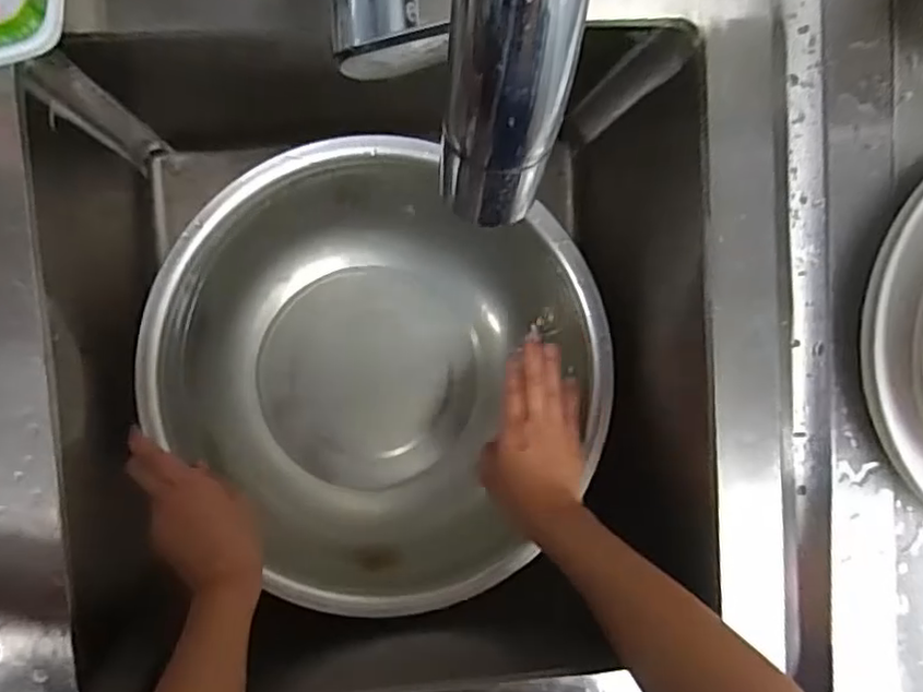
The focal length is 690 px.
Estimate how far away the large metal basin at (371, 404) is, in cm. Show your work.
Endpoints: (371, 136), (371, 617)
Actual span ≈ 39.5 cm
Apparent span = 617 − 136 = 481 px
Distance from the camera = focal length × actual span / apparent span = 690 × 39.5 / 481 = 56.7 cm
